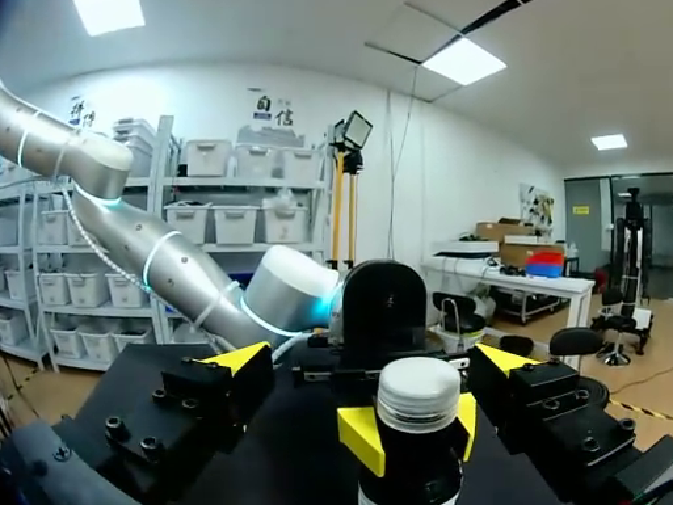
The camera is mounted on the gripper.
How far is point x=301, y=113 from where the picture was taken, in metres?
2.122 m
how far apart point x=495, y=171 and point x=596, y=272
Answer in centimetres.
261.0 cm
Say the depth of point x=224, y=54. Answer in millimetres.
1738 mm
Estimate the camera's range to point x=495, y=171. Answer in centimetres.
289.3 cm
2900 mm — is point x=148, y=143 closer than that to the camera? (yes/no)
Yes
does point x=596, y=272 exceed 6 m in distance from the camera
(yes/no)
No
